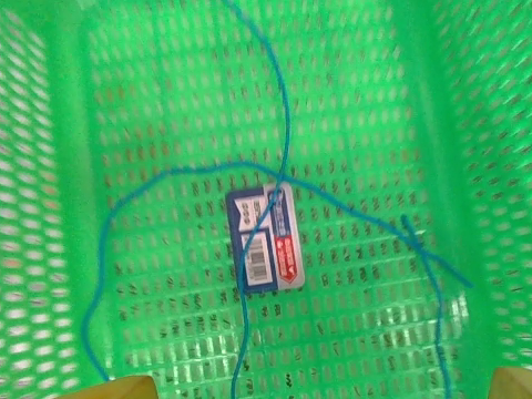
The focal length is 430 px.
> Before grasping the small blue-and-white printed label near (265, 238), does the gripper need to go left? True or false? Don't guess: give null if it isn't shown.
true
